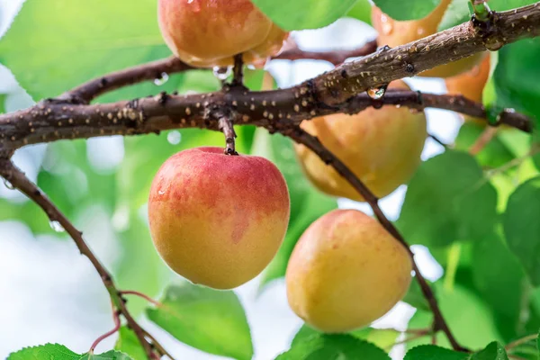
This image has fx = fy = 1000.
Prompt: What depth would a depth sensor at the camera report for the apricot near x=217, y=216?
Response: In camera coordinates, the apricot near x=217, y=216 has a depth of 296 mm.

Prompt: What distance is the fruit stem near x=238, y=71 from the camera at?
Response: The image puts the fruit stem near x=238, y=71 at a depth of 337 mm.

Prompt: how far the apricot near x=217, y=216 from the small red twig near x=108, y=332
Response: In the real scene, the apricot near x=217, y=216 and the small red twig near x=108, y=332 are separated by 77 mm, point to point.

